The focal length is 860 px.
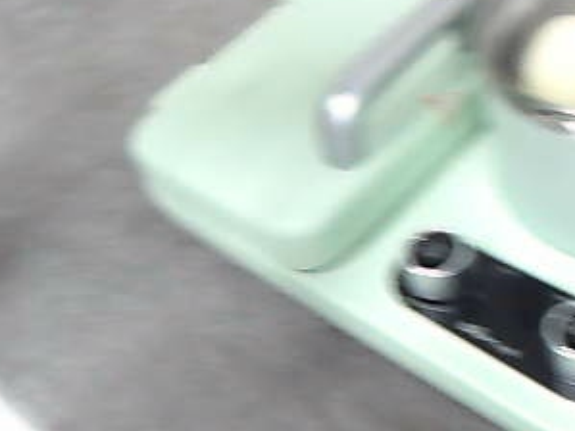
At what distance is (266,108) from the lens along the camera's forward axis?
20.50 inches

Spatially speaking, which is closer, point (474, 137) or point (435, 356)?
point (435, 356)

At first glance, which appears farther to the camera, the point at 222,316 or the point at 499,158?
the point at 222,316

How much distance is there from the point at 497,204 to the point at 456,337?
0.299 feet

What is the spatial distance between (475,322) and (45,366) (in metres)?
0.27

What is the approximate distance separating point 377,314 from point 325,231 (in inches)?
2.03

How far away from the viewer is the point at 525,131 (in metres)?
0.40

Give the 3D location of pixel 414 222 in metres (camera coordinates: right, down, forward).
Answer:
(0.069, 0.004, 0.470)

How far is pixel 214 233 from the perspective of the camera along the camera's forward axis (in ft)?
1.67

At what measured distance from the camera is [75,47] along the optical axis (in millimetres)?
798

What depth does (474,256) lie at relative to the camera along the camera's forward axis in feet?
1.44

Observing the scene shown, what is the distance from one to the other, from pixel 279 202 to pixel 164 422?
0.461 feet

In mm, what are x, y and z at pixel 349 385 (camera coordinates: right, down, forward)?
(34, 93, 468)

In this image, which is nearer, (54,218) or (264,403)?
(264,403)

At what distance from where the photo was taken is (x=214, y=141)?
512mm

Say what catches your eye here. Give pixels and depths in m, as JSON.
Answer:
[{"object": "black control panel", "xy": [518, 312], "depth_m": 0.407}]

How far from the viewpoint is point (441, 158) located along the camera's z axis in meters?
0.49

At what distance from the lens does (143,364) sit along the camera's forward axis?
0.52 meters
